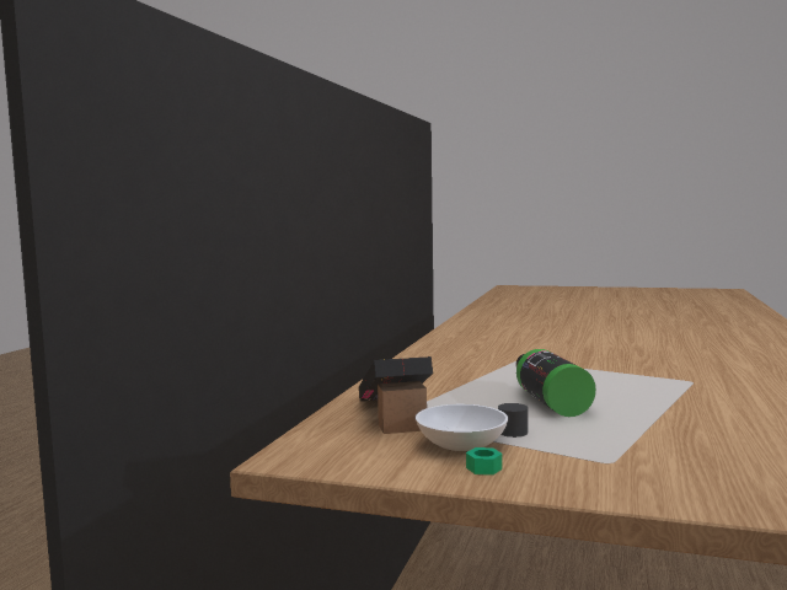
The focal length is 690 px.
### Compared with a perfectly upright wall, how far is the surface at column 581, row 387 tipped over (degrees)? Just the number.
0

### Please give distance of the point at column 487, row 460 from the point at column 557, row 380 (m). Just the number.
0.213

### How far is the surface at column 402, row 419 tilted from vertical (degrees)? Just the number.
0

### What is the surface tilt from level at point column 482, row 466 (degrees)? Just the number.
90

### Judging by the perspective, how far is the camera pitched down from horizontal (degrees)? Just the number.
7

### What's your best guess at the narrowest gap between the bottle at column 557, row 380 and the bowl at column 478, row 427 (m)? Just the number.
0.092

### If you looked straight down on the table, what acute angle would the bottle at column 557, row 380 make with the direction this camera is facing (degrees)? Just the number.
10

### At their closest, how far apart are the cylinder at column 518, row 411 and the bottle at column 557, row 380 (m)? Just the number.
0.053

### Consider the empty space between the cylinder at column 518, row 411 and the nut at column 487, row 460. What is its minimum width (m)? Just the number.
0.086

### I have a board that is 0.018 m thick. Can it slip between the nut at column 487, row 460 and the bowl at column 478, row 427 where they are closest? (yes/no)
no

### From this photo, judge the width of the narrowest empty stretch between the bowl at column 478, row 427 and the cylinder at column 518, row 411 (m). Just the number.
0.005

